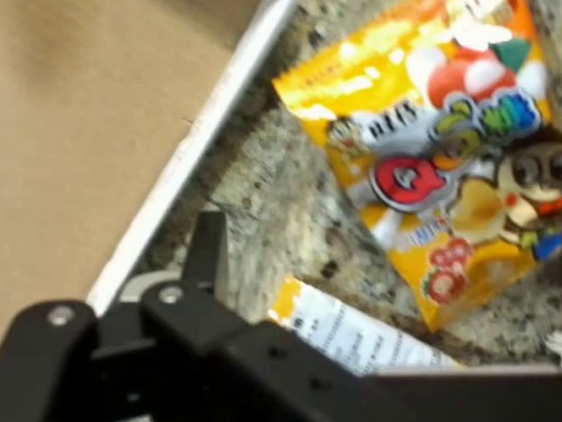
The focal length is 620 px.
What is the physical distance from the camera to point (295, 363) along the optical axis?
0.295ft

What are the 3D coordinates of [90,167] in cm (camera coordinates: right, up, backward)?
(-9.9, 2.3, -32.4)

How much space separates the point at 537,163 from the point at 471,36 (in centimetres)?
5.1

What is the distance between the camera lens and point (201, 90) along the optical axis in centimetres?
32.2

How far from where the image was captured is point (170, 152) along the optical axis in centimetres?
32.9

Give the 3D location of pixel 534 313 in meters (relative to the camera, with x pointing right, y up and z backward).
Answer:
(0.104, -0.042, -0.257)

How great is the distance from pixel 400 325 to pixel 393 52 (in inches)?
4.24

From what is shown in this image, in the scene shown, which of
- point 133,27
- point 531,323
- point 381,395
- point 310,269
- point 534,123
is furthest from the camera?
point 133,27

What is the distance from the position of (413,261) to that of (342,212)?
3.1 centimetres

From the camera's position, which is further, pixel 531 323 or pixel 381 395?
pixel 531 323

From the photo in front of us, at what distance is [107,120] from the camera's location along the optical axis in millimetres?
319

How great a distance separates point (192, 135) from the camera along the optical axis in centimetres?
32.4

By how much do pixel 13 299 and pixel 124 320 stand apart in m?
0.250

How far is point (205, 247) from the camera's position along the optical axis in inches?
5.36

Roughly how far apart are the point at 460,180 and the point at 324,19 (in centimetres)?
14.5

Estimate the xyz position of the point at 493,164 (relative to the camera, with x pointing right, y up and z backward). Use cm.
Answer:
(7.5, 1.6, -21.8)

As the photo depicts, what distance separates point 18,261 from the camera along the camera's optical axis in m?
0.331

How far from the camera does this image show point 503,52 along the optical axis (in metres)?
0.202

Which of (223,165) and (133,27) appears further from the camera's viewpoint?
(223,165)

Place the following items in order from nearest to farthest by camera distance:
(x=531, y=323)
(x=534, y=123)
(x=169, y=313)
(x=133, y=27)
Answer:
1. (x=169, y=313)
2. (x=534, y=123)
3. (x=531, y=323)
4. (x=133, y=27)

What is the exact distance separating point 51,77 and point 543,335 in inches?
10.16

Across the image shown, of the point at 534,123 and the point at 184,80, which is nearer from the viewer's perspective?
the point at 534,123

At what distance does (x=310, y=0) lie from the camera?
32.0cm
